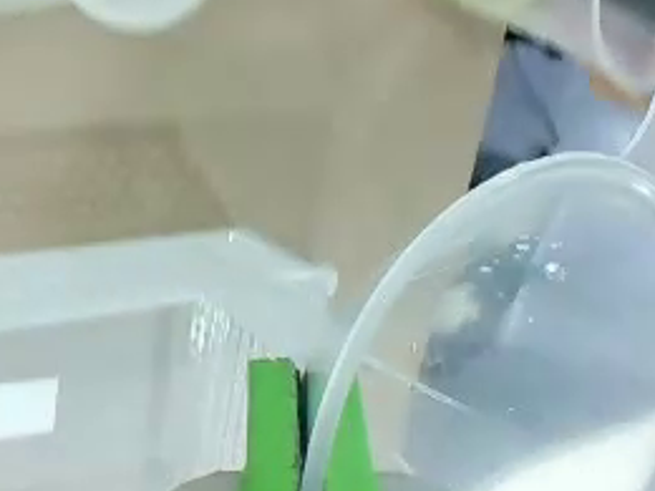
- Find the distance between point (648, 399) and the camera.
- ~17.4 cm
- From this vantage point, how far off is point (575, 240)?
- ~17.3 cm
- Is point (89, 227) located more distant from the camera compared to point (610, 253)?
- yes
- What's the camera depth reading for point (522, 399)?
- ~18.2 cm
